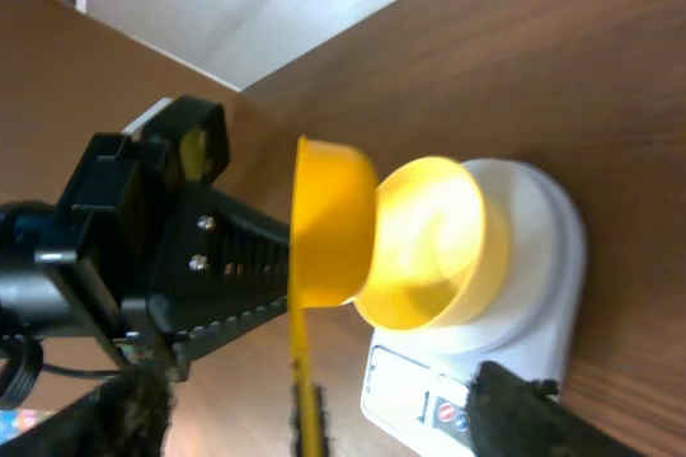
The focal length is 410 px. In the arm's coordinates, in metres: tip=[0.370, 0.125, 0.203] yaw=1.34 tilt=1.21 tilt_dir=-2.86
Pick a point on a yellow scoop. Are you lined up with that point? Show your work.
Yellow scoop: at (334, 175)
Where the gripper would land if lowered straight down: (656, 427)
Gap right in the image ~ -0.012 m
Gap up in the image ~ 0.071 m
Image right, in the arm's axes = (cos(yaw), sin(yaw)) = (cos(1.34), sin(1.34)) = (0.229, 0.973)
Image up, in the arm's axes = (-sin(yaw), cos(yaw)) = (-0.973, 0.229)
Move = gap right * image right + gap up * image up = -0.012 * (0.229, 0.973) + 0.071 * (-0.973, 0.229) = (-0.072, 0.005) m
New position = tip + move = (0.370, 0.125) + (-0.072, 0.005) = (0.298, 0.130) m
Length of the move = sqrt((-0.072)**2 + 0.005**2) = 0.072 m
Lined up (within 0.02 m)? 0.072 >= 0.02, so no
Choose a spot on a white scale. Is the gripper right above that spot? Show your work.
White scale: at (424, 361)
Where the gripper would land if lowered straight down: (656, 427)
Gap right in the image ~ -0.125 m
Gap up in the image ~ 0.051 m
Image right, in the arm's axes = (cos(yaw), sin(yaw)) = (cos(1.34), sin(1.34)) = (0.229, 0.973)
Image up, in the arm's axes = (-sin(yaw), cos(yaw)) = (-0.973, 0.229)
Move = gap right * image right + gap up * image up = -0.125 * (0.229, 0.973) + 0.051 * (-0.973, 0.229) = (-0.078, -0.110) m
New position = tip + move = (0.370, 0.125) + (-0.078, -0.110) = (0.292, 0.015) m
Length of the move = sqrt((-0.078)**2 + (-0.110)**2) = 0.135 m
Lined up (within 0.02 m)? 0.135 >= 0.02, so no
